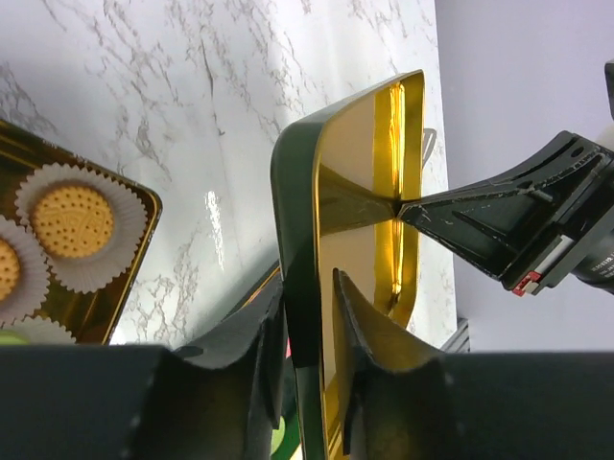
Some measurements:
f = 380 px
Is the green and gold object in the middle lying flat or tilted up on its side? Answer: It is tilted up on its side.
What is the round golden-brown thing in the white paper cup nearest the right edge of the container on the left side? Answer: A biscuit, or something shaped like one
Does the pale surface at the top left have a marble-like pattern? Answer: Yes, it has grey veins
Who's closer to the camera, the lid at (355, 191) or the spot at (566, 133)? Answer: lid at (355, 191)
